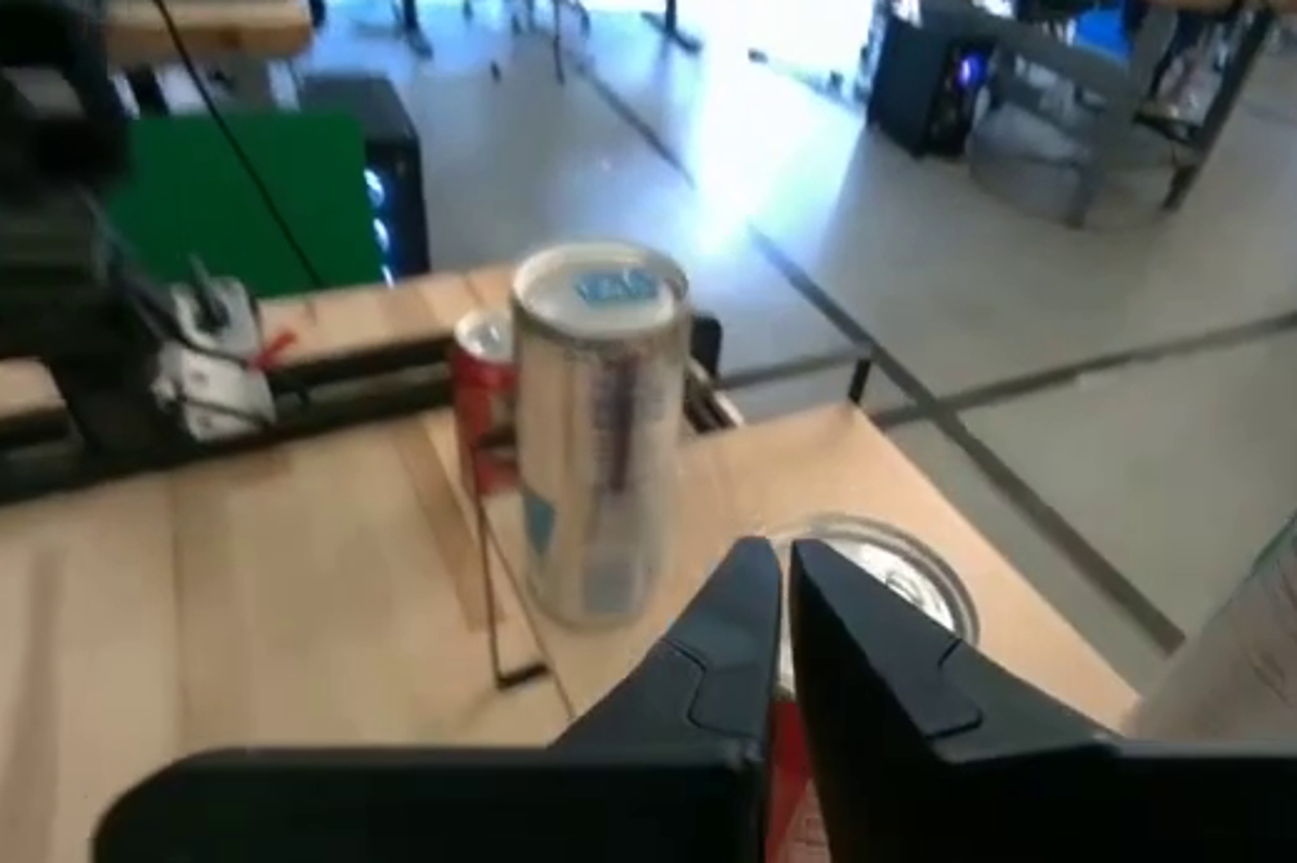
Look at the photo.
[request] Please check if the tall silver can @ (594, 290)'s width goes beyond 2.8 inches. (yes/no)
[reply] No.
[request] Which one is more distant from the lens: the tall silver can @ (594, 290) or the red can @ (485, 337)? Reply in plain English.
[reply] Out of the tall silver can @ (594, 290) and the red can @ (485, 337), the one further from the camera is the red can.
